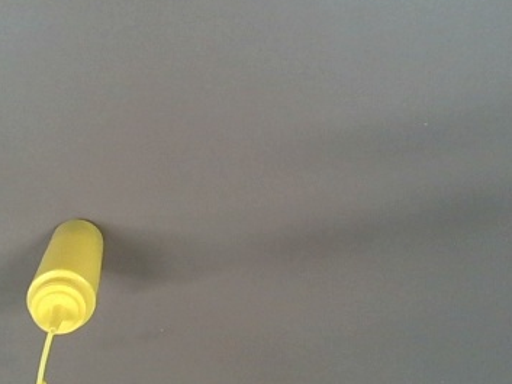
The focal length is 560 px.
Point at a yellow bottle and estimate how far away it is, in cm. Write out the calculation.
Position in the image: (63, 290)
Edge pixels: (28, 295), (85, 321)
Apparent span = √((85 − 28)² + (321 − 295)²) = 63 px
Actual span ≈ 4.3 cm
Depth = focal length × actual span ÷ apparent span = 560 × 4.3 ÷ 63 = 38.2 cm
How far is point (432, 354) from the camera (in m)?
0.589
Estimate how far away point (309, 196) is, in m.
0.523
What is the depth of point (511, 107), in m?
0.510
